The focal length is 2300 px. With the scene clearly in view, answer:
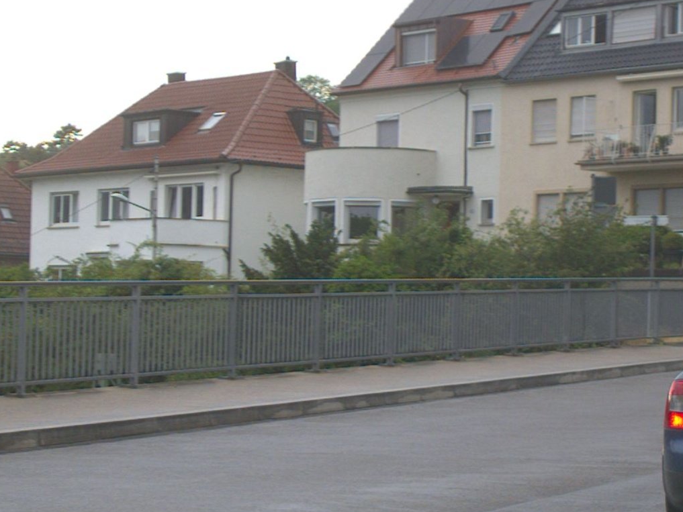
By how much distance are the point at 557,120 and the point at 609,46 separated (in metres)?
2.82

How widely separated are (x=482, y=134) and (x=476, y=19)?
4.60 m

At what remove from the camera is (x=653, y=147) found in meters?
68.2

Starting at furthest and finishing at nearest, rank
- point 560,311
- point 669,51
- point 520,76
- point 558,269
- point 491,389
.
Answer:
point 520,76, point 669,51, point 558,269, point 560,311, point 491,389

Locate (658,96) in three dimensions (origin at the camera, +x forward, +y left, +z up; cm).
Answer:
(6984, -951, 475)

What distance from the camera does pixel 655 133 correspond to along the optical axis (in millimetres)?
69741

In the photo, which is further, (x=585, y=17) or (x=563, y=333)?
(x=585, y=17)

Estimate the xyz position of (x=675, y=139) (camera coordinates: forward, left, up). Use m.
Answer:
(67.44, -9.68, 3.34)

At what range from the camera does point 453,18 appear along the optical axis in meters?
77.6

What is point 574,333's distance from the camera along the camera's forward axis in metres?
37.8

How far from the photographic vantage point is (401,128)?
259 ft

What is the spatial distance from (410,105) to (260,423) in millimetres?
56271

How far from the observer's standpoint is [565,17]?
75.0 meters

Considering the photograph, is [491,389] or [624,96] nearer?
[491,389]

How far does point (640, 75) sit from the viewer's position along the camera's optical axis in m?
69.8

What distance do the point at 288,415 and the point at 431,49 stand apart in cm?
5581

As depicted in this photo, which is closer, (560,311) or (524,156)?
(560,311)

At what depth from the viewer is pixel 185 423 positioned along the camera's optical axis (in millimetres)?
21898

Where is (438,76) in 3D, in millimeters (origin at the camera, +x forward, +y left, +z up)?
(76839, -3229, 5923)

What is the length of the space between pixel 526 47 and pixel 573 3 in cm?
211

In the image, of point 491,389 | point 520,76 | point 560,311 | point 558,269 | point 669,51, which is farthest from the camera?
point 520,76

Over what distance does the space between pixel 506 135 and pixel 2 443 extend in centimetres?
5634

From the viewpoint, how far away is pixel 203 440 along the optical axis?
20.5 meters
